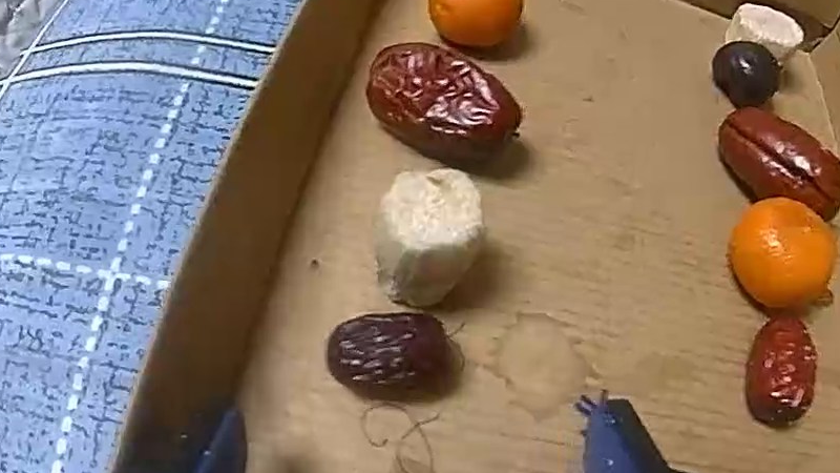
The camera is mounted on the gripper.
(1) If someone looks at a mirrored copy of this photo, which side, right or left, should they search for the cardboard tray at (256,191)?
Solution: right
(2) Knock the dark round fruit at (747,73) into the large red date at (442,102): which way does the large red date at (442,102) go on camera, left or right?
Solution: left
(3) Suppose an object were set at the exact midpoint of the large red date at (442,102) and the dark round fruit at (747,73). Would it show up right of the large red date at (442,102) in the image?
Solution: yes
(4) If the image centre were the origin and the x-axis pointed right, would the small red date at (781,370)'s x value be positive or negative?
Solution: positive
